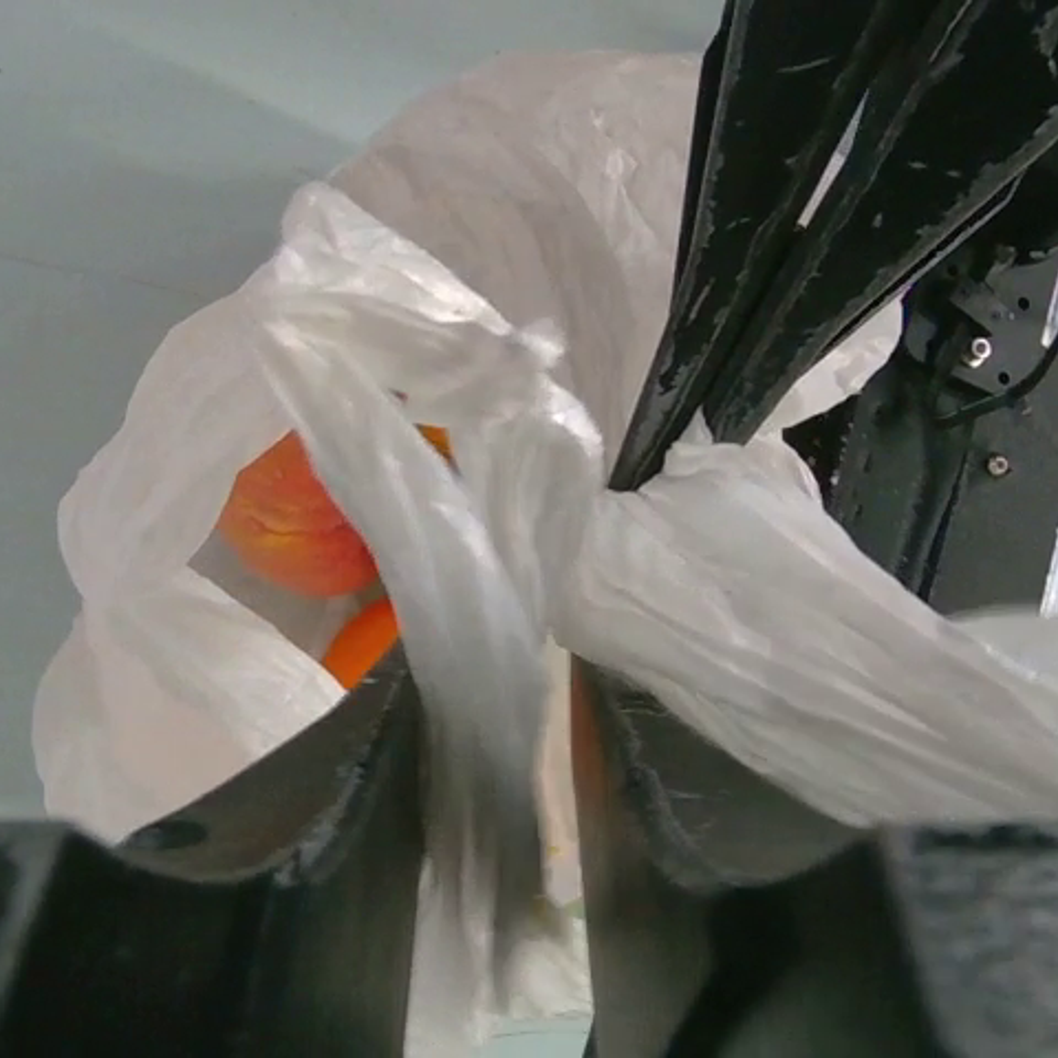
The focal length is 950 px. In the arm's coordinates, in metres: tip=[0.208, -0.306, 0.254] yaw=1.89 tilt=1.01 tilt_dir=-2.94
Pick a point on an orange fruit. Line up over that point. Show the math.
Orange fruit: pixel (349, 644)
Where the gripper would land: (499, 651)
Gap right in the picture: about -0.021 m
Gap up in the picture: about 0.004 m
Picture right, in the arm's axes = (cos(yaw), sin(yaw)) = (cos(1.89), sin(1.89)) = (-0.314, 0.949)
Picture up, in the arm's axes = (-sin(yaw), cos(yaw)) = (-0.949, -0.314)
Move = gap right * picture right + gap up * picture up = -0.021 * (-0.314, 0.949) + 0.004 * (-0.949, -0.314) = (0.003, -0.021) m
Goal = tip + move = (0.208, -0.306) + (0.003, -0.021) = (0.211, -0.327) m
Length of the move = sqrt(0.003^2 + (-0.021)^2) = 0.021 m
Lined up before the move (within 0.02 m)? 0.021 >= 0.02, so no
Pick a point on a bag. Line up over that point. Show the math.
Bag: pixel (369, 303)
Where the gripper would land: (499, 651)
Gap right in the picture: about -0.021 m
Gap up in the picture: about 0.047 m
Picture right, in the arm's axes = (cos(yaw), sin(yaw)) = (cos(1.89), sin(1.89)) = (-0.314, 0.949)
Picture up, in the arm's axes = (-sin(yaw), cos(yaw)) = (-0.949, -0.314)
Move = gap right * picture right + gap up * picture up = -0.021 * (-0.314, 0.949) + 0.047 * (-0.949, -0.314) = (-0.038, -0.035) m
Goal = tip + move = (0.208, -0.306) + (-0.038, -0.035) = (0.170, -0.341) m
Length of the move = sqrt((-0.038)^2 + (-0.035)^2) = 0.052 m
Lined up before the move (within 0.02 m)? 0.052 >= 0.02, so no
